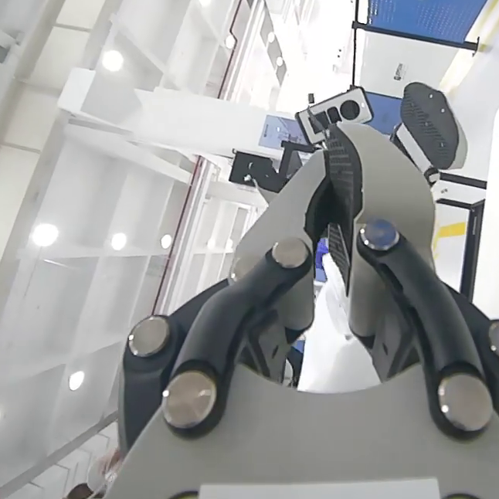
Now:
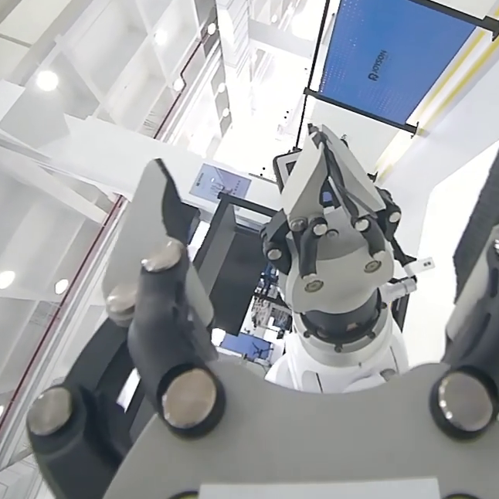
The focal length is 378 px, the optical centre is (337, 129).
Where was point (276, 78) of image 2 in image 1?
[322, 17]
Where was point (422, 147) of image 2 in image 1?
[485, 64]
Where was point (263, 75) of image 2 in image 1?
[309, 16]
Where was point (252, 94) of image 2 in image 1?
[302, 38]
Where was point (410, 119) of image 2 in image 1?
[469, 35]
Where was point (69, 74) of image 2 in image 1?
[130, 50]
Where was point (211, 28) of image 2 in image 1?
out of view
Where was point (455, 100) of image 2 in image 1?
out of view
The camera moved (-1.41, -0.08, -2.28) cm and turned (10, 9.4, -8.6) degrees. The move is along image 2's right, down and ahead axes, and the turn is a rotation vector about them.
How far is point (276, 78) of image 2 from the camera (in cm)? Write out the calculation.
In image 1: (322, 17)
Lens distortion: small
Without the rotation = (322, 17) rotated by (-10, -9.4, 8.6) degrees = (273, 79)
Disparity in x = 273 - 276 = -3 px, too small to triangulate
Estimated depth ≈ 564.9 cm
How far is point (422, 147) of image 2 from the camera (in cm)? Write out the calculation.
In image 1: (485, 64)
Lens distortion: small
Without the rotation = (485, 64) rotated by (-10, -9.4, 8.6) degrees = (419, 149)
Disparity in x = 419 - 422 = -3 px, too small to triangulate
Estimated depth ≈ 311.7 cm
